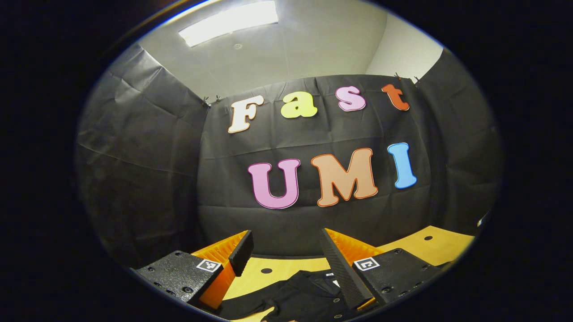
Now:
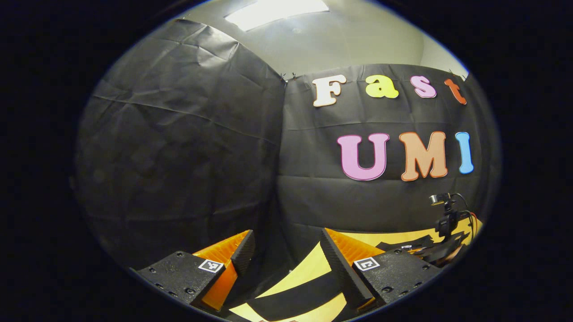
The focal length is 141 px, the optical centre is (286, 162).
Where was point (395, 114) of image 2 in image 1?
[310, 135]
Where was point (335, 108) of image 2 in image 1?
[248, 134]
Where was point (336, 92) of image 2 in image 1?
[251, 116]
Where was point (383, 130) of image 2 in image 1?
[294, 155]
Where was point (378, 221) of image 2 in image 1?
[302, 249]
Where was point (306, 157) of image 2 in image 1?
[218, 187]
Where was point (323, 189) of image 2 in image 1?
[237, 220]
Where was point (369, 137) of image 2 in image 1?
[279, 165]
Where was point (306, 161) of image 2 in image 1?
[219, 191]
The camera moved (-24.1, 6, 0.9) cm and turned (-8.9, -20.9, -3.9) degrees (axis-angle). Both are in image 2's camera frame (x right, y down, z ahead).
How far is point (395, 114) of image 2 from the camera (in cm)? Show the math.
In image 1: (310, 135)
Lens distortion: too large to triangulate
Depth ≈ 60.3 cm
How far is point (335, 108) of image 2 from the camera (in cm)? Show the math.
In image 1: (248, 134)
Lens distortion: too large to triangulate
Depth ≈ 84.2 cm
